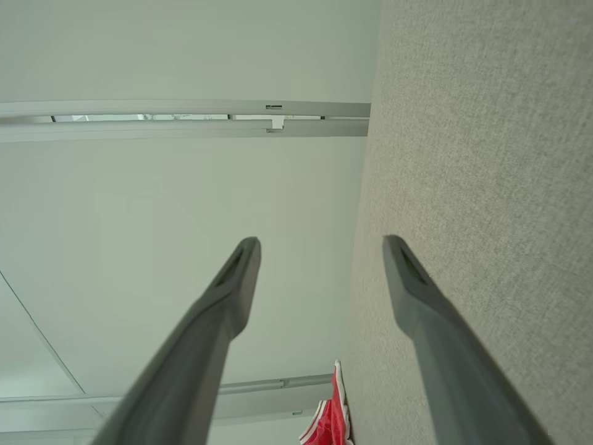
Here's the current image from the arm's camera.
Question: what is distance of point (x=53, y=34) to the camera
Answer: 572 millimeters

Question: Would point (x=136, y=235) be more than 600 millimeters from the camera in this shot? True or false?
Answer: true

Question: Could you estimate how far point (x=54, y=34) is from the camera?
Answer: 572 millimeters

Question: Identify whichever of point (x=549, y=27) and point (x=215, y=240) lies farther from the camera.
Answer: point (x=215, y=240)

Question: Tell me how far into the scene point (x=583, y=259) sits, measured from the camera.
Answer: 110 millimeters

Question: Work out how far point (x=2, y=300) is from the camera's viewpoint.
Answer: 869 millimeters

